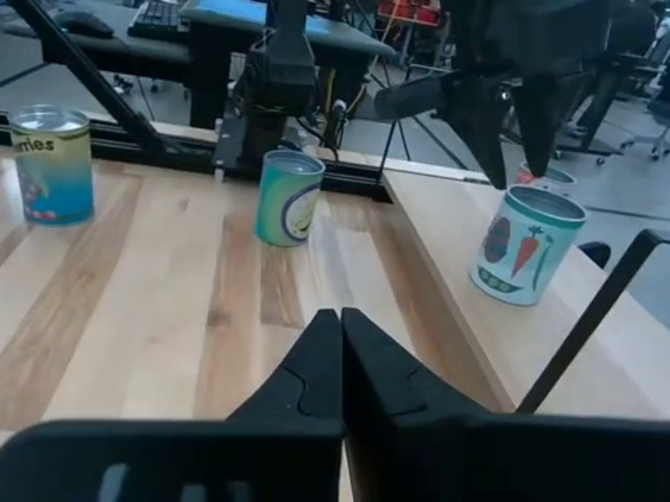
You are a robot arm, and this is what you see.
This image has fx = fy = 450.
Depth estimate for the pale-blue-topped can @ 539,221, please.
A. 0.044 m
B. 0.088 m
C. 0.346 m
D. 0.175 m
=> C
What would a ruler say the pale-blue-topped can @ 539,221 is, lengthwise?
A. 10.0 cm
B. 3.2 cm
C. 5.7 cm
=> A
